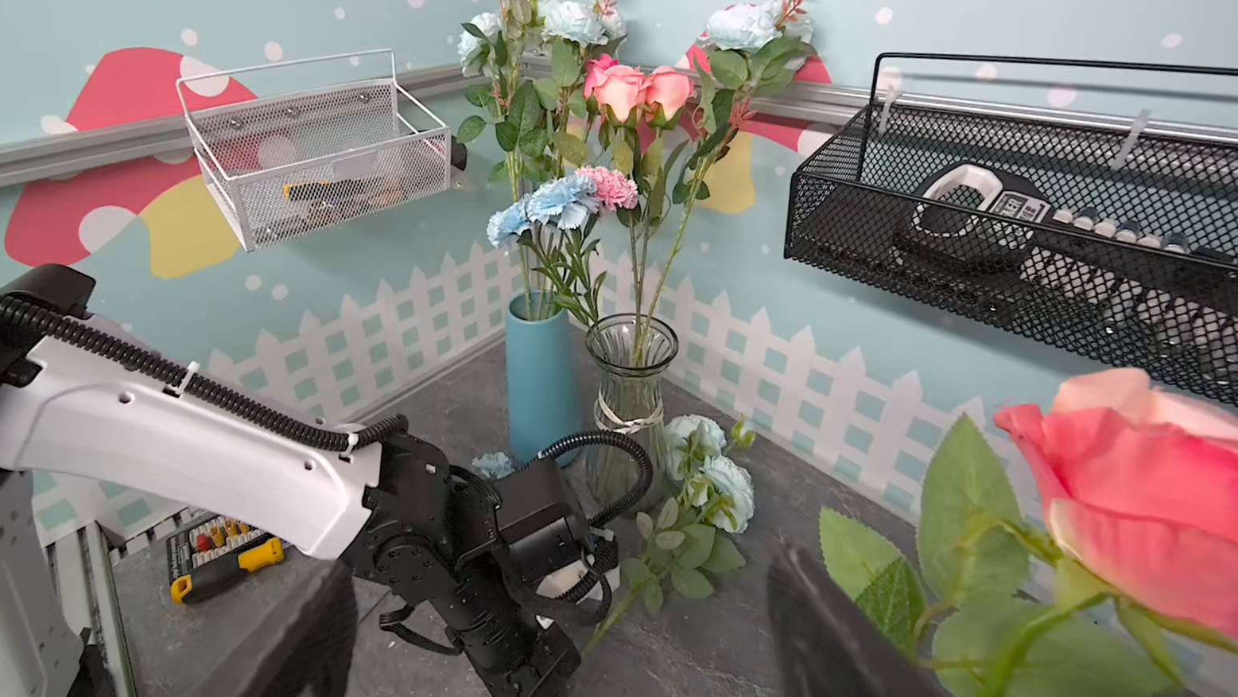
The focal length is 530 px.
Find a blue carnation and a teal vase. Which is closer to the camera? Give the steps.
Blue carnation: pixel (506, 224), depth ≈ 55.2 cm
Teal vase: pixel (538, 340), depth ≈ 61.5 cm
Compare the depths: 55.2 < 61.5
Closer: blue carnation
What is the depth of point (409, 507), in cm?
33.0
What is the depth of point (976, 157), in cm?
47.7
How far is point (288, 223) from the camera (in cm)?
56.8
